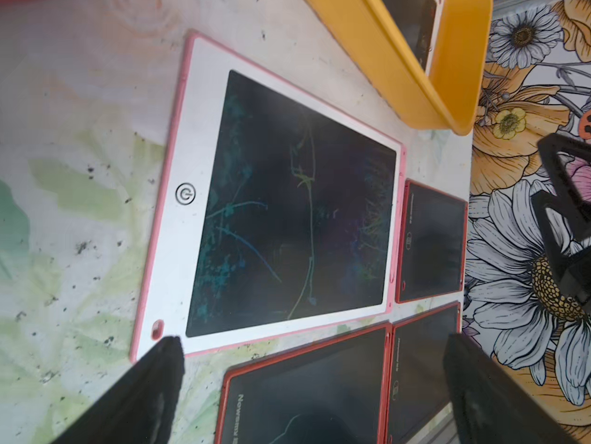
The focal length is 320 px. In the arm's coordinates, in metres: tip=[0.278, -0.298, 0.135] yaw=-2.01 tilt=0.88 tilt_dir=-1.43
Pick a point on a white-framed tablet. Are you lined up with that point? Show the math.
White-framed tablet: pixel (276, 223)
Where the gripper would land if lowered vertically: (159, 261)
Gap right in the image ≈ 0.088 m
Gap up in the image ≈ 0.010 m
Image right, in the arm's axes = (cos(yaw), sin(yaw)) = (cos(-2.01), sin(-2.01)) = (-0.425, -0.905)
Image up, in the arm's axes = (-sin(yaw), cos(yaw)) = (0.905, -0.425)
Move = gap right × image right + gap up × image up = 0.088 × (-0.425, -0.905) + 0.010 × (0.905, -0.425) = (-0.028, -0.084) m
New position = tip + move = (0.278, -0.298) + (-0.028, -0.084) = (0.250, -0.382) m
Length of the move = √((-0.028)² + (-0.084)²) = 0.089 m
Lined up (within 0.02 m)? 0.089 ≥ 0.02, so no
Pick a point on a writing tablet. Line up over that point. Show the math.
Writing tablet: pixel (419, 395)
Where the gripper would land if lowered vertically: (159, 261)
Gap right in the image ≈ 0.327 m
Gap up in the image ≈ -0.237 m
Image right, in the arm's axes = (cos(yaw), sin(yaw)) = (cos(-2.01), sin(-2.01)) = (-0.425, -0.905)
Image up, in the arm's axes = (-sin(yaw), cos(yaw)) = (0.905, -0.425)
Move = gap right × image right + gap up × image up = 0.327 × (-0.425, -0.905) + (-0.237) × (0.905, -0.425) = (-0.353, -0.195) m
New position = tip + move = (0.278, -0.298) + (-0.353, -0.195) = (-0.075, -0.493) m
Length of the move = √((-0.353)² + (-0.195)²) = 0.403 m
Lined up to begin with (within 0.02 m)? 0.403 ≥ 0.02, so no
